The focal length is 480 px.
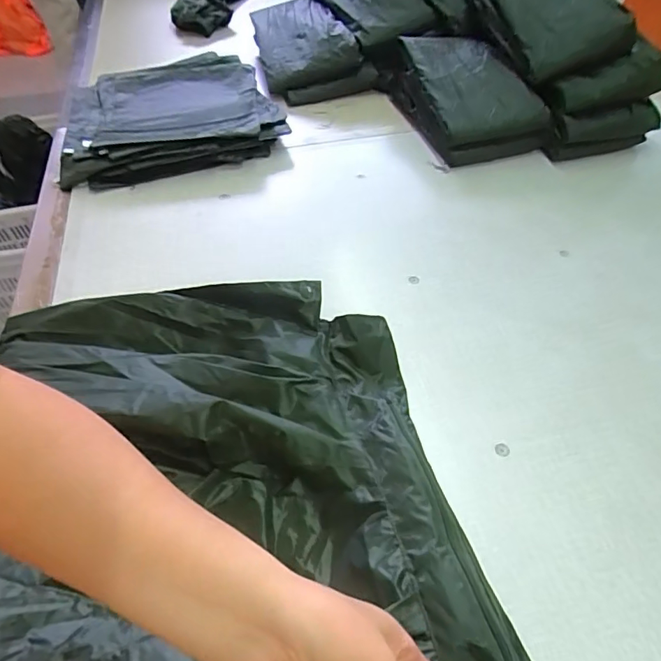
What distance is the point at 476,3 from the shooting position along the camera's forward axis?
882 mm

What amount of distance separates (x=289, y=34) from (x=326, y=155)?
357 millimetres

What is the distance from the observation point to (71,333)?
0.535m

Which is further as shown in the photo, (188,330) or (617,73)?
(617,73)

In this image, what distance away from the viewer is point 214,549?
0.244 meters

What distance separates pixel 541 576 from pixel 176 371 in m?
0.386

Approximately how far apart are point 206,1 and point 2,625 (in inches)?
50.19

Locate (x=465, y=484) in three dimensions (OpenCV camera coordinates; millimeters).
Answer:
(129, 148, 455)

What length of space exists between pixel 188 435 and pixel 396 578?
0.690ft

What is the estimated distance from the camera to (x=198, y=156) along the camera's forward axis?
0.766 meters

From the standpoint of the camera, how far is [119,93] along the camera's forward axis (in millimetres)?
921

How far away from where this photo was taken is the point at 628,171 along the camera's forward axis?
802mm

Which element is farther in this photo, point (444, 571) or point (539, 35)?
point (539, 35)

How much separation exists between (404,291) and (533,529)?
12.17 inches

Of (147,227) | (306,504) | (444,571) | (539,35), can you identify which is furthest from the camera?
(539,35)

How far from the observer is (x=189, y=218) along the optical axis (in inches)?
28.42

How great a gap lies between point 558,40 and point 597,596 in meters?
0.822

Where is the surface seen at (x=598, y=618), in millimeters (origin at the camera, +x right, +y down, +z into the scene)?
(217, 233, 385)

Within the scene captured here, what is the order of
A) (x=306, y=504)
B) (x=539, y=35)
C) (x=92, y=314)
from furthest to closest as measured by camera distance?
1. (x=539, y=35)
2. (x=92, y=314)
3. (x=306, y=504)

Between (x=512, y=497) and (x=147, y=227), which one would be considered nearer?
(x=512, y=497)

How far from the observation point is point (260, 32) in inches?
39.98

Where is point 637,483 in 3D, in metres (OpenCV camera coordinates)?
(0.293, 0.146, 0.453)

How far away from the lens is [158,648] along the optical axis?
338mm
